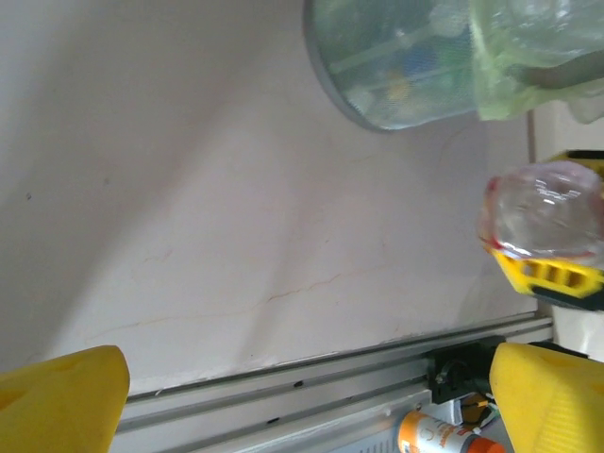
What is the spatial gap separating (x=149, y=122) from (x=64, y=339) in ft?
0.575

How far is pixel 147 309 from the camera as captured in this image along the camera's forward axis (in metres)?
0.292

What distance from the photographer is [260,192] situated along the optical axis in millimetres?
359

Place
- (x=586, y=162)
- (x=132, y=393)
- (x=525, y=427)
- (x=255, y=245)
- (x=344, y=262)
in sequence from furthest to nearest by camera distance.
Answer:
(x=344, y=262)
(x=255, y=245)
(x=132, y=393)
(x=586, y=162)
(x=525, y=427)

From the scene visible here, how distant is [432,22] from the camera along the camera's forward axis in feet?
0.940

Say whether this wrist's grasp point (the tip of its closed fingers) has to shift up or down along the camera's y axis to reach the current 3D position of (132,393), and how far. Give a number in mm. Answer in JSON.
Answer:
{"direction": "down", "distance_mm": 94}

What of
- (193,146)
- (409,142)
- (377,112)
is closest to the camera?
(193,146)

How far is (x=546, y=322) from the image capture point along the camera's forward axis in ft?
2.376

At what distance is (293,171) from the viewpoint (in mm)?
384

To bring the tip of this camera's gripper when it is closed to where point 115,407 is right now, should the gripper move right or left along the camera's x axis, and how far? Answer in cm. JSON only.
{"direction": "left", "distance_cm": 4.7}

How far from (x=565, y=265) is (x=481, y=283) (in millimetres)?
398

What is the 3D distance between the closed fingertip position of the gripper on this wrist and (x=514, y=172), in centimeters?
18.6

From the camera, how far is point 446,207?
542 mm

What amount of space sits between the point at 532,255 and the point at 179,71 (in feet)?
0.990

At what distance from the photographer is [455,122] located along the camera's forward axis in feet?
1.872

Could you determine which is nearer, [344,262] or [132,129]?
[132,129]

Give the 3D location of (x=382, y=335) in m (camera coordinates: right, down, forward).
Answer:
(0.097, 0.132, 0.447)

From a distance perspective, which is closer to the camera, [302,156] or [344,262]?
[302,156]

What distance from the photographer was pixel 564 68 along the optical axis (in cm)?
23.5

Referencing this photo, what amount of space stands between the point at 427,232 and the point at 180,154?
1.138ft

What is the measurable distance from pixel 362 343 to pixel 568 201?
280 mm

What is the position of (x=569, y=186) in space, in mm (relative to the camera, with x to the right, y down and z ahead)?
(147, -22, 203)

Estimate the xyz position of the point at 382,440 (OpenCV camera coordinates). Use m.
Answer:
(0.095, 0.255, 0.437)

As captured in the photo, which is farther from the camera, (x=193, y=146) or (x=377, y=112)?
(x=377, y=112)

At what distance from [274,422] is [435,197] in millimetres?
359

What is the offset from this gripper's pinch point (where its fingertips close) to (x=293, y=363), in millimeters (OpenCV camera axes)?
(-11, 104, 279)

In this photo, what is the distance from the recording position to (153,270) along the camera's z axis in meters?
0.296
